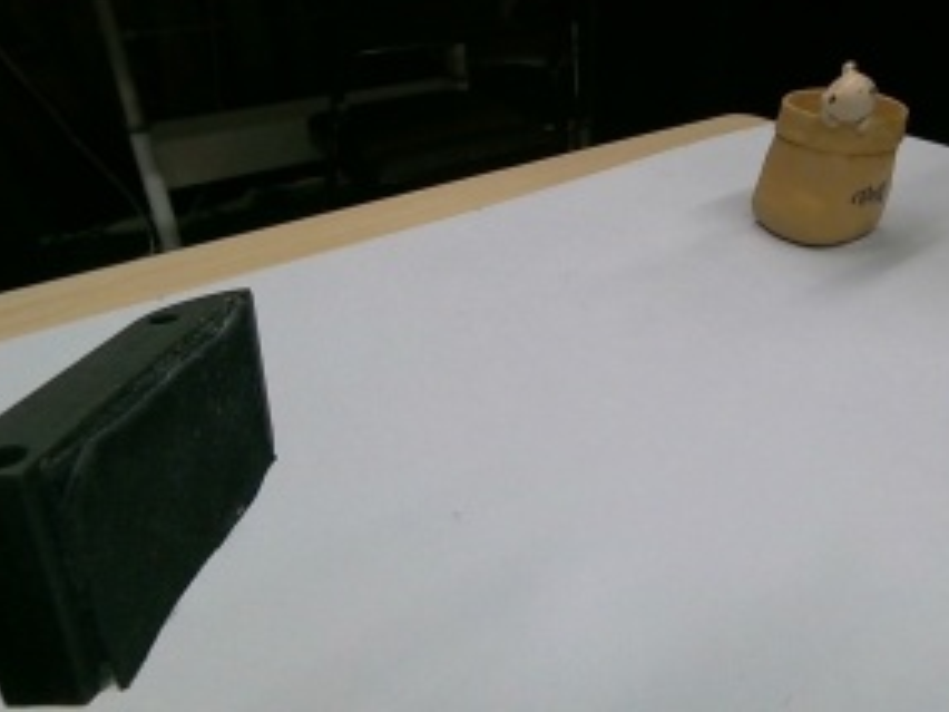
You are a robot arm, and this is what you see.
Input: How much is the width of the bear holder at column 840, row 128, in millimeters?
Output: 69 millimeters
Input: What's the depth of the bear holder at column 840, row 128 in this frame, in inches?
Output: 16.0 inches
